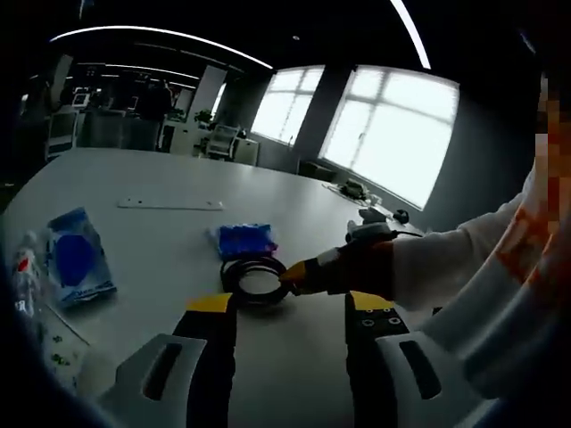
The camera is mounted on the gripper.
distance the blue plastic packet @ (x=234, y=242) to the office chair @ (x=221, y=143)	308 cm
